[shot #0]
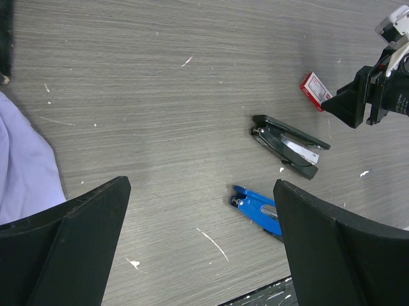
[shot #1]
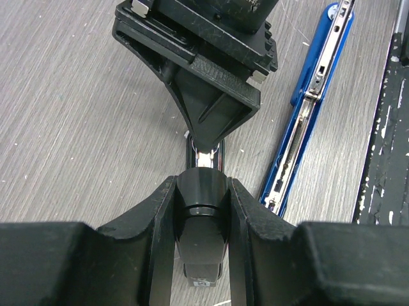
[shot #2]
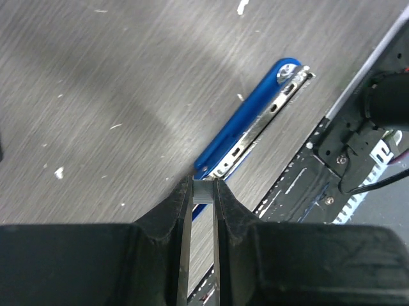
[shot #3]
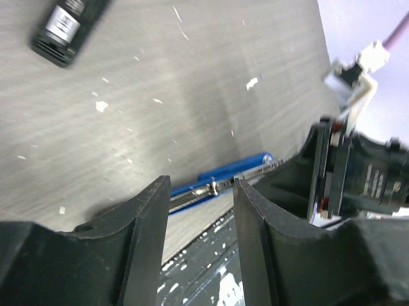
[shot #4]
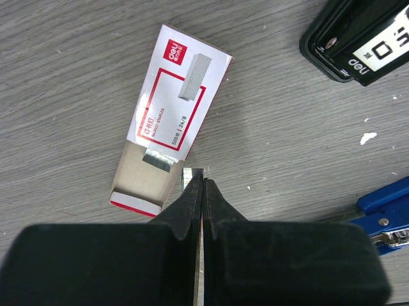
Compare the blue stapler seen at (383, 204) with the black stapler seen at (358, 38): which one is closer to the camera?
The black stapler.

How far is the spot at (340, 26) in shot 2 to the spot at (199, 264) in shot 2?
30.8 centimetres.

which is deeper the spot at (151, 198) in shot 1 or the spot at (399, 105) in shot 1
The spot at (399, 105) in shot 1.

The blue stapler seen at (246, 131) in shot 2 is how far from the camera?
23.5 centimetres.

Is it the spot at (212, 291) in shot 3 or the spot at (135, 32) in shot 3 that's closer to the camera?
The spot at (135, 32) in shot 3.

